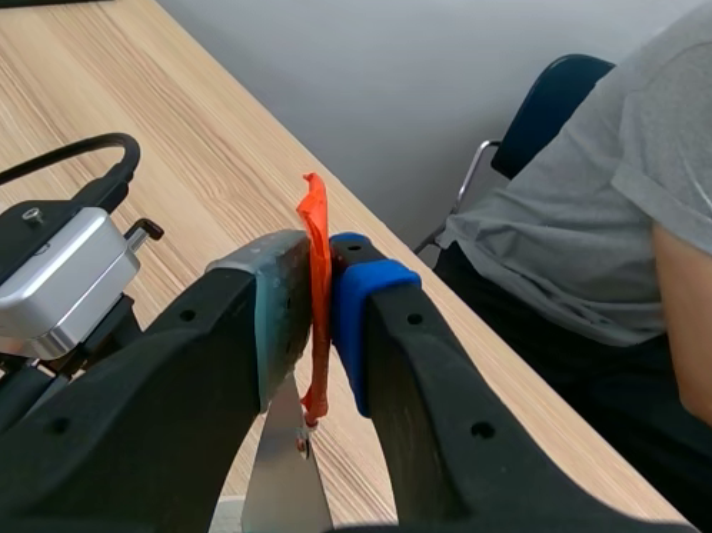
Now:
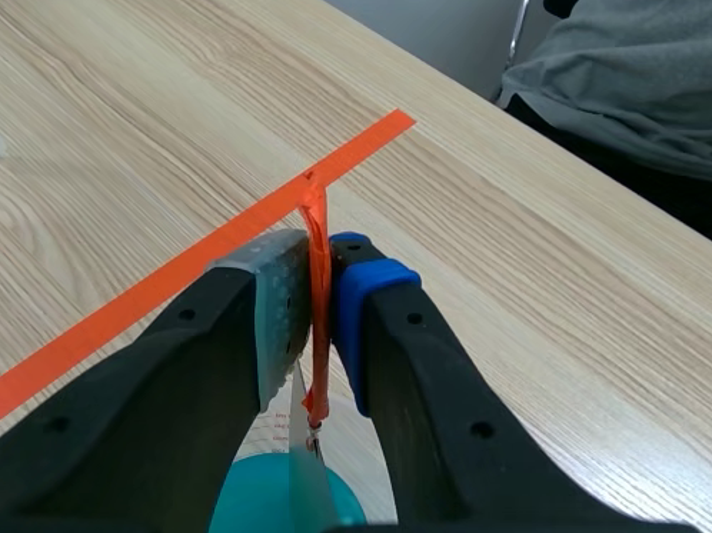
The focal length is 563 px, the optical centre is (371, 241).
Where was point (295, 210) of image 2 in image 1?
hidden
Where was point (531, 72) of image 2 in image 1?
[470, 224]
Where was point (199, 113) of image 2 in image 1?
[202, 244]
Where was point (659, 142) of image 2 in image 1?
[561, 304]
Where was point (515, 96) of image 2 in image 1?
[454, 243]
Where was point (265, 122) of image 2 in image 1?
hidden
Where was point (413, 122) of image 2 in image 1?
hidden
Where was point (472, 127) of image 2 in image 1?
hidden
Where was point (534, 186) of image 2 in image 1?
hidden
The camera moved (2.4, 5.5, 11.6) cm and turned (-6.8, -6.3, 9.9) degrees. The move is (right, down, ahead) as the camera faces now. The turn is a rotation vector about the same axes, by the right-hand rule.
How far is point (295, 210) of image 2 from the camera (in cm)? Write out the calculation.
Match in image 1: hidden, so can't triangulate
Depth ~ 35.6 cm
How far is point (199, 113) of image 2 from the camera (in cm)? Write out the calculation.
Match in image 1: (202, 244)
Lens distortion: small
With the camera's turn undone = (202, 244) rotated by (6.8, 6.3, -9.9) degrees = (264, 201)
Parallax in y = 201 - 113 = 88 px
Pixels from centre = 201 - 241 = -40 px
Depth = (focal length * move down - pixels from centre * move ahead) / parallax = (563 * 5.5 - (-40) * 11.6) / 88 = (3096.5 - (-464)) / 88 = 3560.5 / 88 = 40.5 cm
